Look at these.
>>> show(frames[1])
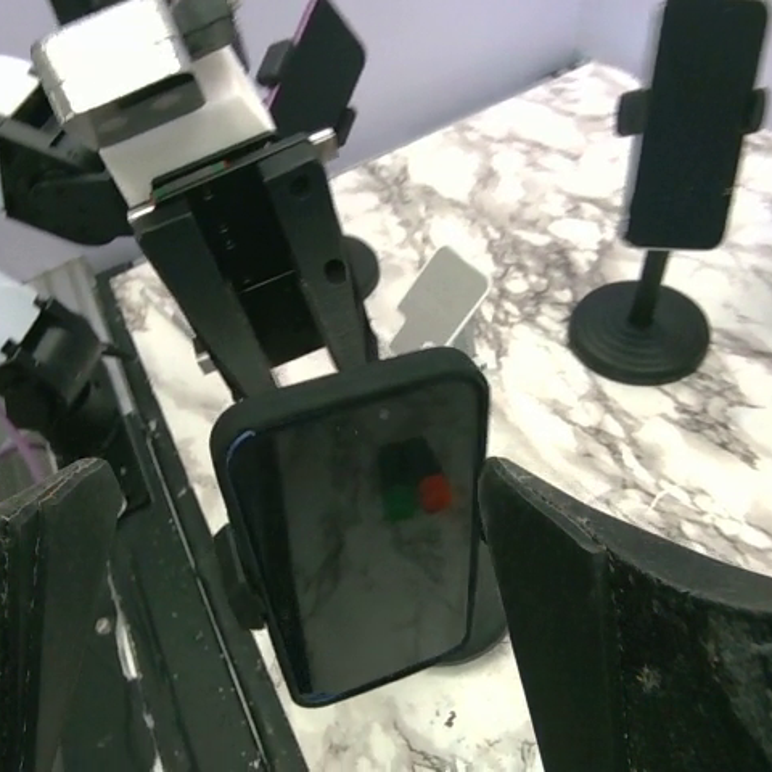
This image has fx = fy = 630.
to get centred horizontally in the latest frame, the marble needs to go left.
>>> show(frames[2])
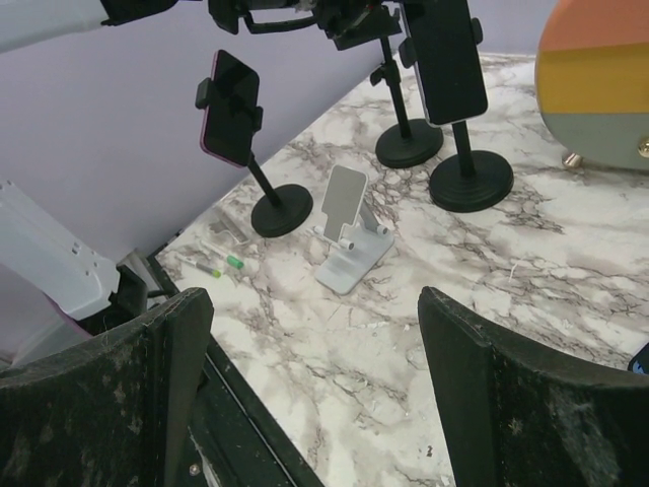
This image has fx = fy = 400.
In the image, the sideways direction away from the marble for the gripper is left.
